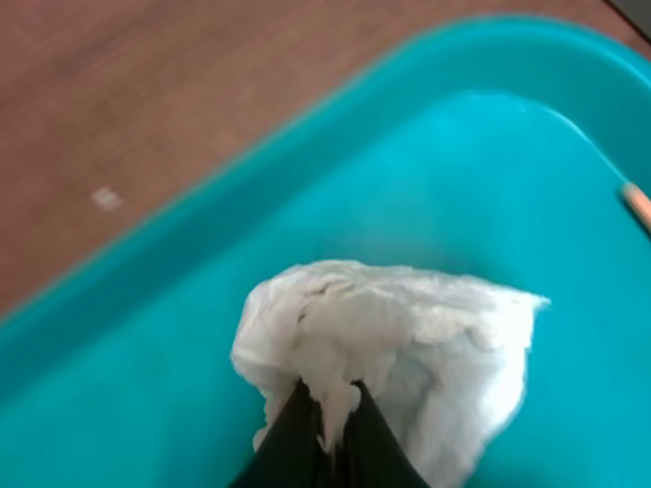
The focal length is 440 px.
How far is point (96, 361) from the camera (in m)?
0.13
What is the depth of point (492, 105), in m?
0.12
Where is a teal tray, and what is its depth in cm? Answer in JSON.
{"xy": [453, 170], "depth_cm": 12.4}
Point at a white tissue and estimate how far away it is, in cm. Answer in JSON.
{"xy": [422, 332], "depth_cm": 9.7}
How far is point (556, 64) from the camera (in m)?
0.12
